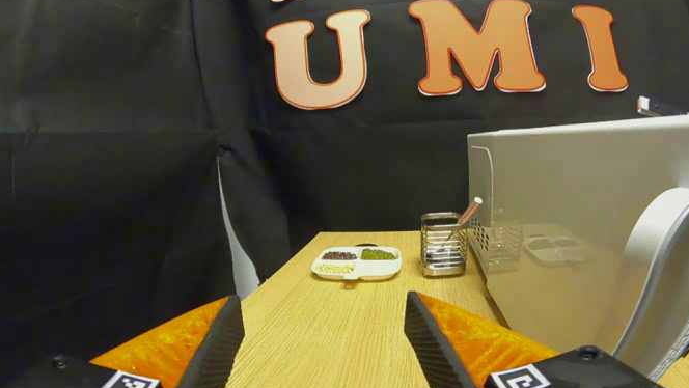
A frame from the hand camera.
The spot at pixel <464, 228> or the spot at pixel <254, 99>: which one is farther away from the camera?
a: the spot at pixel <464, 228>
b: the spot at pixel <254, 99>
b: the spot at pixel <254, 99>
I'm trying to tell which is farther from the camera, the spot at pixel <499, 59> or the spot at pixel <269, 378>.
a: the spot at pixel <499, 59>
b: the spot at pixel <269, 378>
a: the spot at pixel <499, 59>
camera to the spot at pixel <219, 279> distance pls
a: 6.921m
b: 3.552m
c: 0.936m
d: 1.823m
c: 0.936m
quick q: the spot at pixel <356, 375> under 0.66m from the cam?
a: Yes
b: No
a: Yes
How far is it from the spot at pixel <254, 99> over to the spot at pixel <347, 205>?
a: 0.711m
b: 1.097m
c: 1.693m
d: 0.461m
d: 0.461m
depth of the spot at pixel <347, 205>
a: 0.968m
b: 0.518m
a: 0.968m
